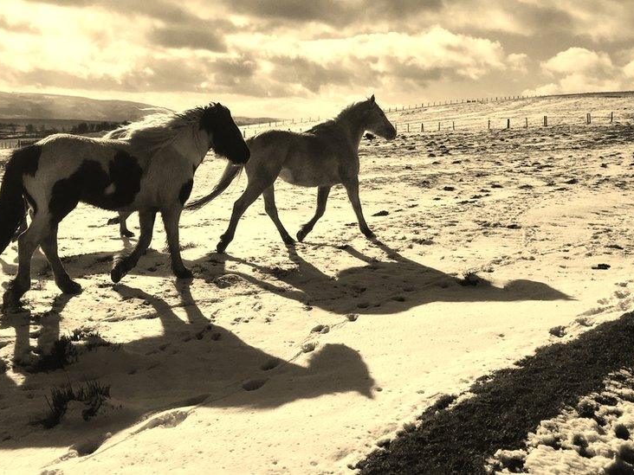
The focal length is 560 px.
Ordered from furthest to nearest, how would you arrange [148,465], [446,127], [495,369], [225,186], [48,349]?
[446,127] > [225,186] > [48,349] > [495,369] > [148,465]

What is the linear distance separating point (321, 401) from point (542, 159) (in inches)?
752

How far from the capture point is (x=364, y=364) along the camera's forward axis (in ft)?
16.6

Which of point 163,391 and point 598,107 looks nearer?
point 163,391

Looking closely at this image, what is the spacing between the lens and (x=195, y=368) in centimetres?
523

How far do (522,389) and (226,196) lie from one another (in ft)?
44.0

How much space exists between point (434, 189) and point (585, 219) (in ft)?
17.2

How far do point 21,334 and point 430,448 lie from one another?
461cm

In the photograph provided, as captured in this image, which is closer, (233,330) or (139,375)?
(139,375)

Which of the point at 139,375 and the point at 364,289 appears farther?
the point at 364,289

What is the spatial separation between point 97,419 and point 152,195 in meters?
3.84

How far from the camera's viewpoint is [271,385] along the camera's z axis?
4.79 metres

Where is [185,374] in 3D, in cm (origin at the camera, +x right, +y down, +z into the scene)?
(-119, 124, 513)

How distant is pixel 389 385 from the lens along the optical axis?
180 inches

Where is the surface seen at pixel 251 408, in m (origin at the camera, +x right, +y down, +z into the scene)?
(-0.50, 1.32, 4.34)

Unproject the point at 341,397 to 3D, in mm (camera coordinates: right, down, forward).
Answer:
(195, 1262, 4435)

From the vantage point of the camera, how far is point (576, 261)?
8512 millimetres

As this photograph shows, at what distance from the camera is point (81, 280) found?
26.2 feet

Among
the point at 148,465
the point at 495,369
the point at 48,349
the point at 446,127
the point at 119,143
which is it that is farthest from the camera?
the point at 446,127

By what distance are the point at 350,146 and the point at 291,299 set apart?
467 centimetres

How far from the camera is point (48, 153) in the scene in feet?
20.7

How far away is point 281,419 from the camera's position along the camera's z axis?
13.5 ft

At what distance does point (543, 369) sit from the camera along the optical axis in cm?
451
